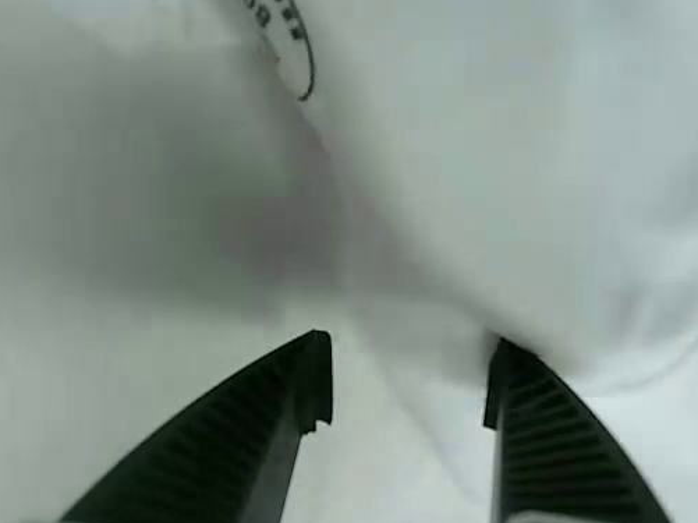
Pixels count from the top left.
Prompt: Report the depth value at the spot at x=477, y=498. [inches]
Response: I'd estimate 6.3 inches.

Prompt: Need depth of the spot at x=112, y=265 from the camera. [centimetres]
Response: Roughly 13.9 centimetres from the viewpoint.

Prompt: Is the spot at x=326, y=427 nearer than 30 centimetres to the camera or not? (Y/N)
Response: Y

